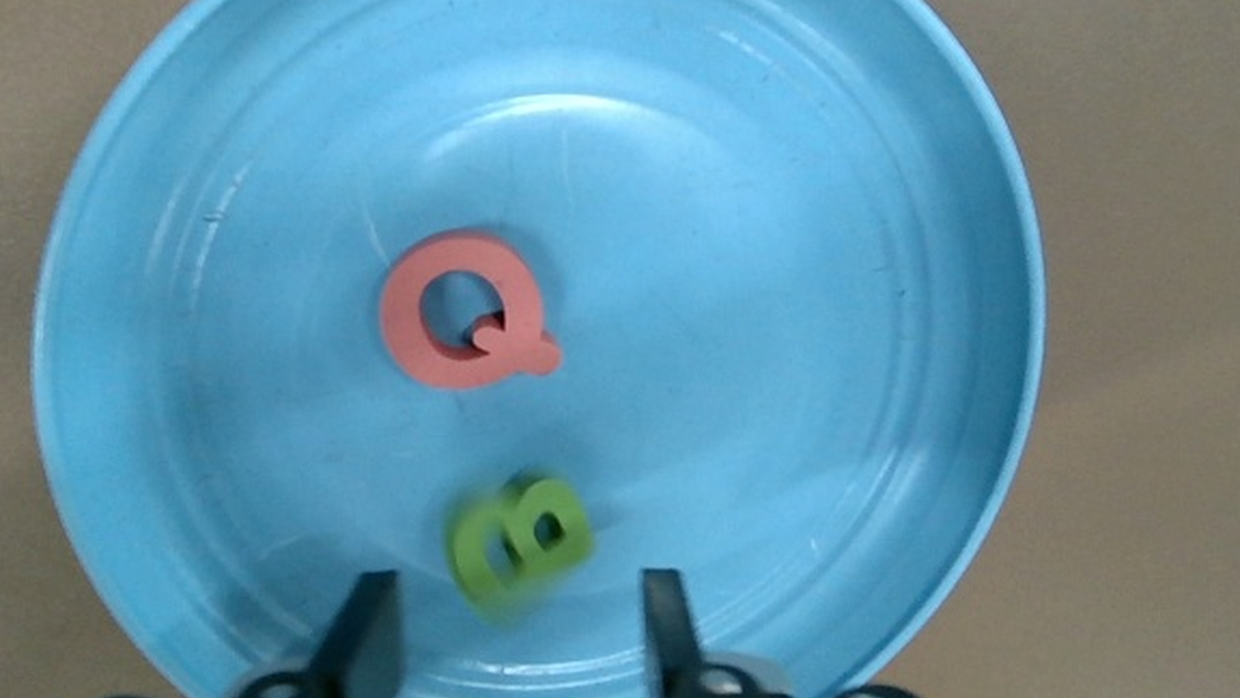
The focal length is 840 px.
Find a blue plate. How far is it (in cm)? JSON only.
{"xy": [806, 218], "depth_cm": 17.8}
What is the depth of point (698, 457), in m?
0.19
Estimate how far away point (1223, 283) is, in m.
0.20
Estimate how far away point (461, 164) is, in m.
0.17
